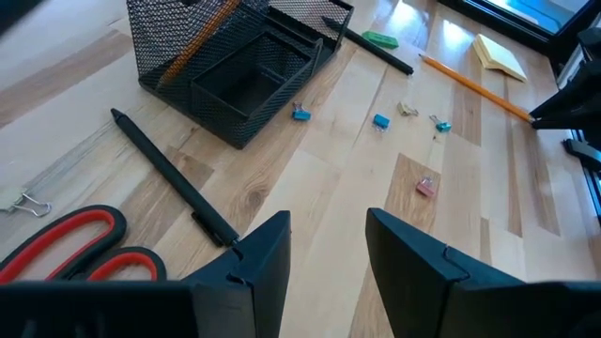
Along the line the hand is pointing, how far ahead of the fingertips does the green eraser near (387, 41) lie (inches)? 13.6 in.
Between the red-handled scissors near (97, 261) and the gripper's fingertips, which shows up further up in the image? The gripper's fingertips.
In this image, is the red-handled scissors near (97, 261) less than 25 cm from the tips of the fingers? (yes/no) Yes.
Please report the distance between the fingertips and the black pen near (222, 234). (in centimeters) 10.7 cm.
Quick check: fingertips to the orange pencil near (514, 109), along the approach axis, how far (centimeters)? 31.5 cm.
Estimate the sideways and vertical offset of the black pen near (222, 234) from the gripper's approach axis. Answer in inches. Left: 2.4 in, down: 1.9 in.
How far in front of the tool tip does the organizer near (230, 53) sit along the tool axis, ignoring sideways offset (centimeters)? 18.0 cm.
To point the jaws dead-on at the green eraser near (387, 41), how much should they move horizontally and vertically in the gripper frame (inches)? Right: 4.0 in, up: 3.2 in.
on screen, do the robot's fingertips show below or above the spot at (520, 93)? Below.
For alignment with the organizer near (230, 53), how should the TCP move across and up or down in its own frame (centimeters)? Left: 7.2 cm, up: 6.2 cm.
